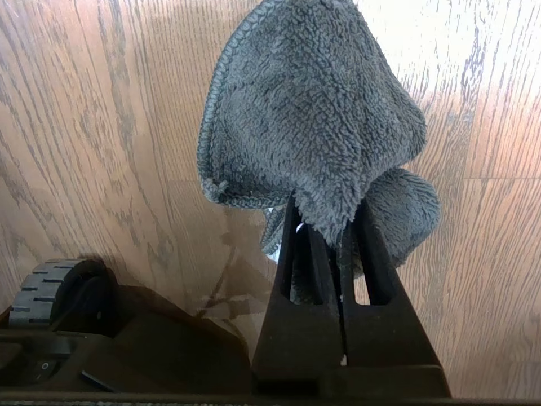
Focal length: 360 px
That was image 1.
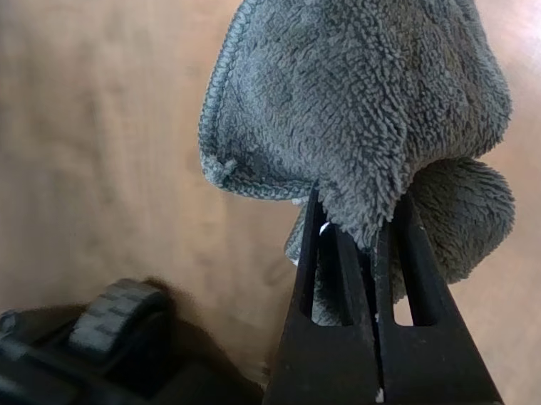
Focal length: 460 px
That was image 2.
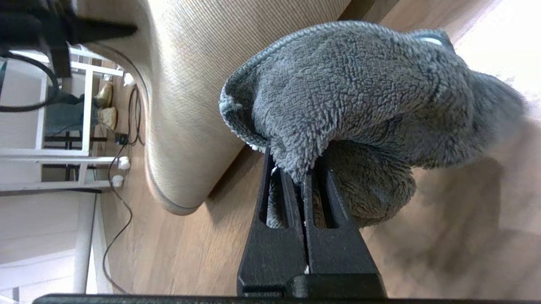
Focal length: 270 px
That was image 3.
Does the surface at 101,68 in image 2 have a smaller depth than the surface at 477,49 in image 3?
no
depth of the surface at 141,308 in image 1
approx. 57.7 cm
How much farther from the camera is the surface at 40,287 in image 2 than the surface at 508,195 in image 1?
31.0 cm
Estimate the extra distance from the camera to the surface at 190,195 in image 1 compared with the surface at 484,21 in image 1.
approx. 12.4 cm
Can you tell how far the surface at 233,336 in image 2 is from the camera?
approx. 62.5 cm
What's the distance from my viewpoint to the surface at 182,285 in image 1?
approx. 55.5 cm
